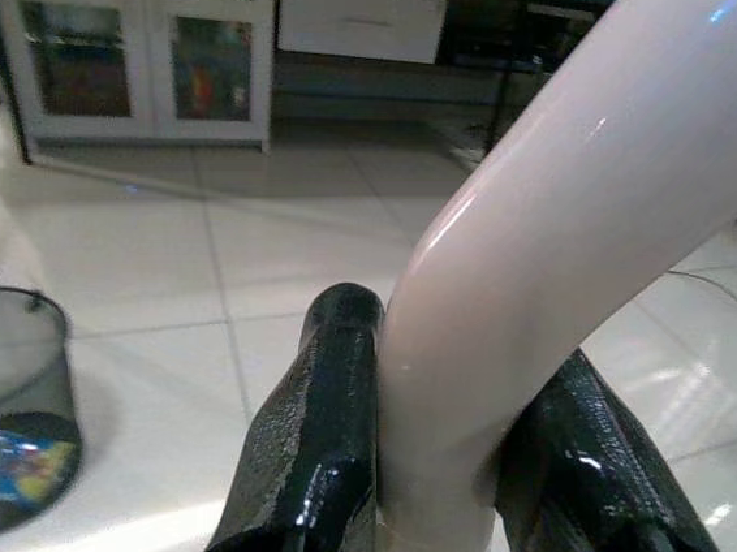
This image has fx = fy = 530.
Q: Tell which is farther away: the point at x=392, y=332 or the point at x=54, y=327.
A: The point at x=54, y=327
Q: How far into the scene is the point at x=72, y=487, counting from the camera, in centimetres? A rough figure will do.
A: 74 cm
Q: Measure how much further back the point at x=106, y=412 is relative to the point at x=440, y=551. [centimetres] A rough figure will do.
A: 76 cm
Q: depth of the point at x=107, y=513
[centimetres] A rough figure will do.
A: 73 cm
